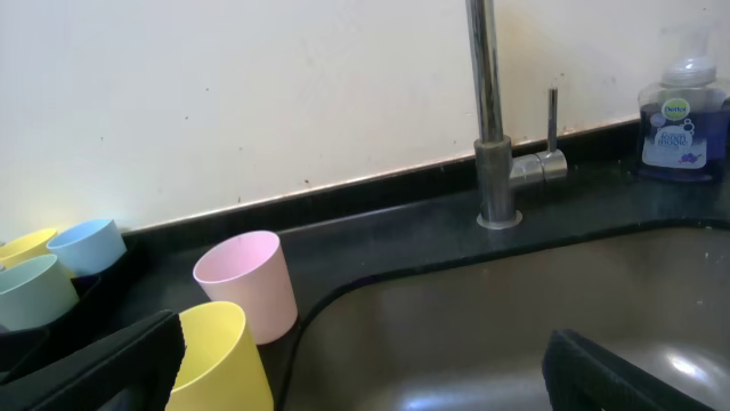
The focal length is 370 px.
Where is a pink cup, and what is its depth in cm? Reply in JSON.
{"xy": [243, 280], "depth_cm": 31.2}
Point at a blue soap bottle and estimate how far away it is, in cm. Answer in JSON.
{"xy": [682, 120], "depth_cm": 42.2}
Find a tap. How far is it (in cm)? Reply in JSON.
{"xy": [491, 114], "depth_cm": 39.0}
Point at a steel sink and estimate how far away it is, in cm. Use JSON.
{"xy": [514, 331], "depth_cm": 38.4}
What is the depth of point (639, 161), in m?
0.474
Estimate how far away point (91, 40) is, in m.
0.451
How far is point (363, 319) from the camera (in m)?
0.388
